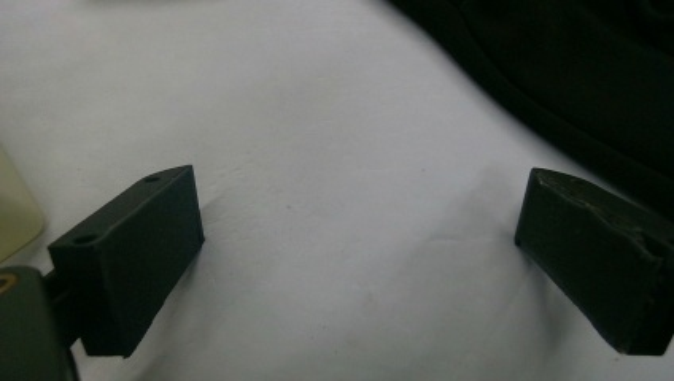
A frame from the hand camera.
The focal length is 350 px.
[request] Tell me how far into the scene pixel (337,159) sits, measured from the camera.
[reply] The camera is 0.110 meters from pixel (337,159).
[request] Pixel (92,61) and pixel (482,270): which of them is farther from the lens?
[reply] The more distant is pixel (92,61).
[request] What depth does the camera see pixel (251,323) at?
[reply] About 0.089 meters.
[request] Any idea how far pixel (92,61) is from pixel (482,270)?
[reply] Around 0.148 meters, point to point.
